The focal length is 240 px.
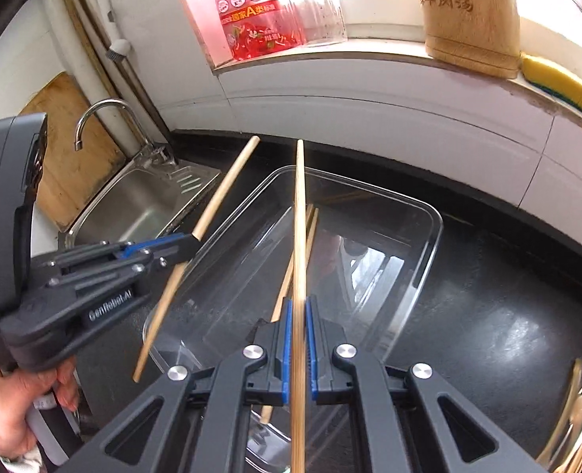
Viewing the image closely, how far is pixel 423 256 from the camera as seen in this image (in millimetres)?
182

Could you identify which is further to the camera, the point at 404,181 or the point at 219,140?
the point at 219,140

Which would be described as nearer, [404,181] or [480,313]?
[480,313]

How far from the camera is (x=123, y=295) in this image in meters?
0.098

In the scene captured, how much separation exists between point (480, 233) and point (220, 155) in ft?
1.524

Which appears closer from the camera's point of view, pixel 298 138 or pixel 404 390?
pixel 404 390

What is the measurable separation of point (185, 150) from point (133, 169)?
22.3 cm

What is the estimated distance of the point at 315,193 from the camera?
0.293 meters

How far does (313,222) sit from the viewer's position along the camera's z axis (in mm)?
285

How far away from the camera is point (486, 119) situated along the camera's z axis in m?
0.149

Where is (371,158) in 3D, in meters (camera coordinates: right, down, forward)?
(0.099, -0.098, 0.280)

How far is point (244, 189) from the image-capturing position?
1.218 feet

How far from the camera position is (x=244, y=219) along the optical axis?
27.4 cm

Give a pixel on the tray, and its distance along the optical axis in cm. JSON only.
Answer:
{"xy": [436, 231], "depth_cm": 19.0}

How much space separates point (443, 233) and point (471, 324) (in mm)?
106

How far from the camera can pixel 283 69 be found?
0.253 meters

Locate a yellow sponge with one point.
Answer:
[563, 88]

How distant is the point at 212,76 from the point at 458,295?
1.521 feet

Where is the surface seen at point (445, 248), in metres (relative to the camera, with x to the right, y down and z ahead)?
(0.165, 0.011, 0.223)
